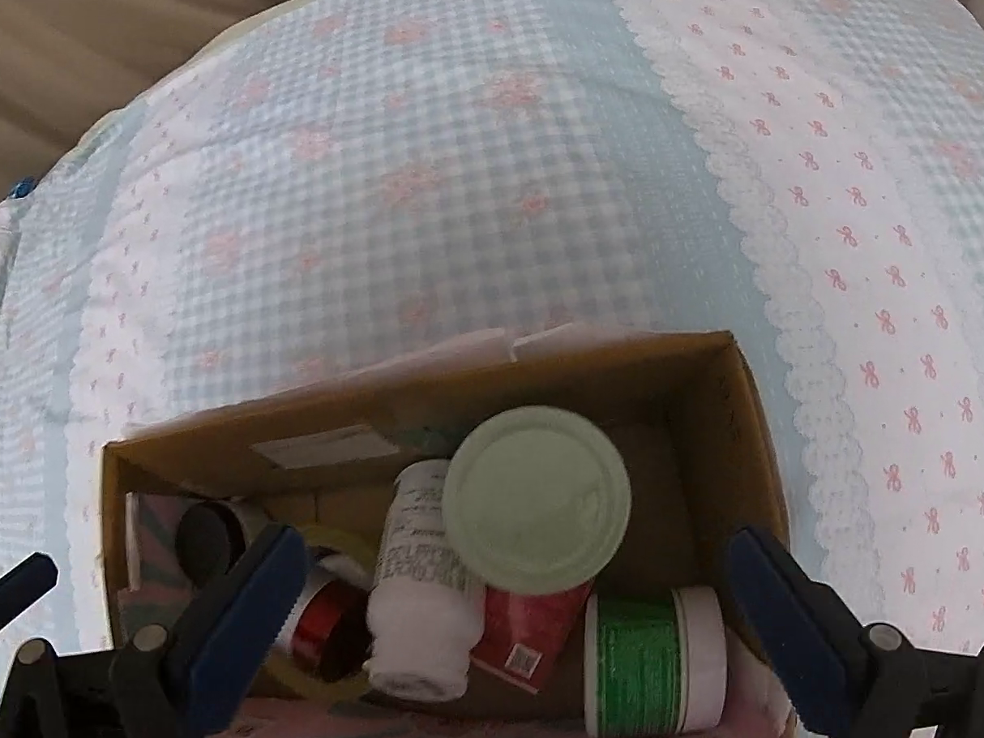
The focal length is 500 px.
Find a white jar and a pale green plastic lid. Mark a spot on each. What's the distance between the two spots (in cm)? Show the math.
White jar: pixel (425, 601), depth ≈ 17.3 cm
Pale green plastic lid: pixel (537, 484), depth ≈ 17.2 cm
Difference in the image plane ≈ 6.3 cm
Depth difference = 17.3 - 17.2 = 0.1 cm
Straight-line distance = sqrt(difference in the image plane^2 + depth difference^2) = sqrt(6.3^2 + 0.1^2) = 6.3 cm
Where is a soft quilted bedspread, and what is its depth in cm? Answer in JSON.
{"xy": [772, 139], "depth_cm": 26.5}
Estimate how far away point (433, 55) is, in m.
0.341
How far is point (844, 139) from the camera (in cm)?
25.3
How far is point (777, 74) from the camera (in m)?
0.275
